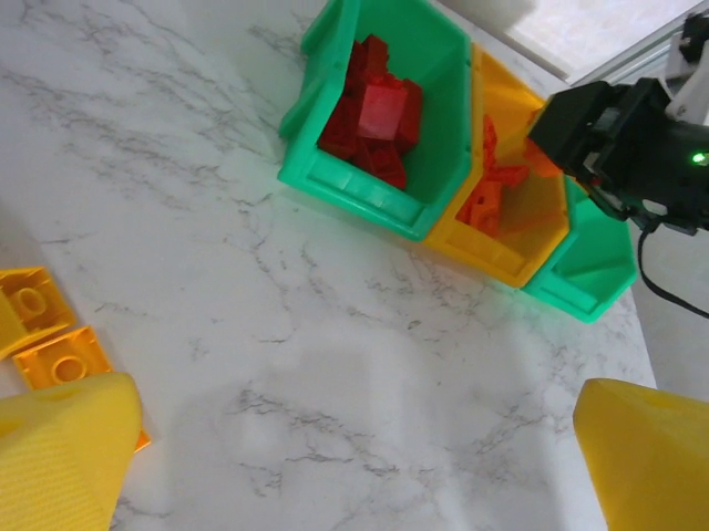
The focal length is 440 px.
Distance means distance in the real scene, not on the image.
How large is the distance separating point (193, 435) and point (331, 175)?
174mm

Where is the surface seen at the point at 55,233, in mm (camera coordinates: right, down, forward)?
(-151, -15, 218)

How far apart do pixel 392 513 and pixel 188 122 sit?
289 millimetres

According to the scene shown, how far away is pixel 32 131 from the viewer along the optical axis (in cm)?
22.5

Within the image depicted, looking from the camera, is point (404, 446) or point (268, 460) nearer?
point (268, 460)

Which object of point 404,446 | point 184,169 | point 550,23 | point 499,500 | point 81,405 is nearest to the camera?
point 81,405

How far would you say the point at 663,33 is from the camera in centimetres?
62.7

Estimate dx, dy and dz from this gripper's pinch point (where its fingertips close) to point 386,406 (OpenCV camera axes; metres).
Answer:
(0.022, 0.071, 0.209)

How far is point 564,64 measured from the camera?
684mm

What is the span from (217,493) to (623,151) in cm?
30.9

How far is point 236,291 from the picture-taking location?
0.27 m

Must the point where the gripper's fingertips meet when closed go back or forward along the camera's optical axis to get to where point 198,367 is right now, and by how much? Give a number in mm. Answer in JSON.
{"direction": "forward", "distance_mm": 145}

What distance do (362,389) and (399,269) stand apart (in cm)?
10.2

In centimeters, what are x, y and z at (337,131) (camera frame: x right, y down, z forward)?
(-1.2, -9.8, 31.9)

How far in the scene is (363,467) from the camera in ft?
0.92

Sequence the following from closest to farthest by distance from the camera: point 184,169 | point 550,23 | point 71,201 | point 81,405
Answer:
point 81,405 < point 71,201 < point 184,169 < point 550,23

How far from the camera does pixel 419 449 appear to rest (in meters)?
0.31

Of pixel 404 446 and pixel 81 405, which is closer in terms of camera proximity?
pixel 81 405

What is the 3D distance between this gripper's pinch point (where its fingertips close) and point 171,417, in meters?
0.17

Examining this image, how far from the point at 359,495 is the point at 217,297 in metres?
0.15

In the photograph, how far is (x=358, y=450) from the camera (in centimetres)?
28.2

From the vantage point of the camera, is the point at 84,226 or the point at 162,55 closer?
the point at 84,226

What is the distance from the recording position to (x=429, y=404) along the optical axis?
328 millimetres

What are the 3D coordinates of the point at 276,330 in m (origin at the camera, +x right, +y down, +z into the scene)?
(-0.048, 0.042, 0.273)

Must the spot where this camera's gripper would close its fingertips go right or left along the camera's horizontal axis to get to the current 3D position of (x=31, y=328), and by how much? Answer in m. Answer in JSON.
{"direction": "left", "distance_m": 0.138}

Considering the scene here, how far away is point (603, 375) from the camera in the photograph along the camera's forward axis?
0.49 metres

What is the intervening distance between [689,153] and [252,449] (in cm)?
30.1
